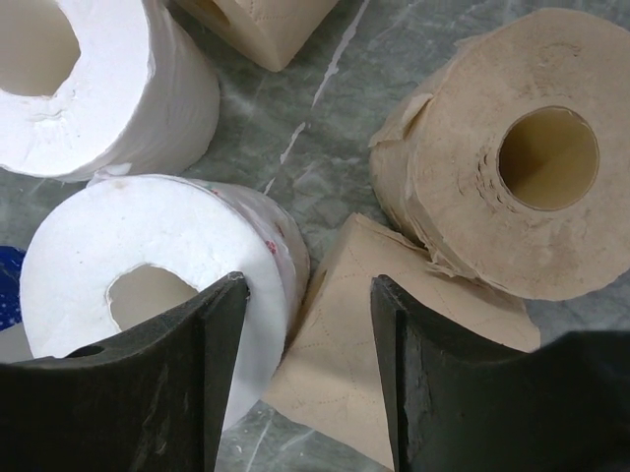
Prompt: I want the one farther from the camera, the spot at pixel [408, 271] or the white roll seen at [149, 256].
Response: Farther: the spot at pixel [408, 271]

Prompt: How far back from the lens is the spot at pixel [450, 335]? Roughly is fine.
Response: It's about 3 inches away.

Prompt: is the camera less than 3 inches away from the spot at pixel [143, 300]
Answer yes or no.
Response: No.

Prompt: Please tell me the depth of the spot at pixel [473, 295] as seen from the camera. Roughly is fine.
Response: Approximately 7 inches.

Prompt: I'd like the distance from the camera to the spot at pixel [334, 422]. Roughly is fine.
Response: I'd say 7 inches.

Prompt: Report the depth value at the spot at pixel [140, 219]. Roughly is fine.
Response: I'd estimate 6 inches.

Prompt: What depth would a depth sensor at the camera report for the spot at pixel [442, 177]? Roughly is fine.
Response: I'd say 6 inches.

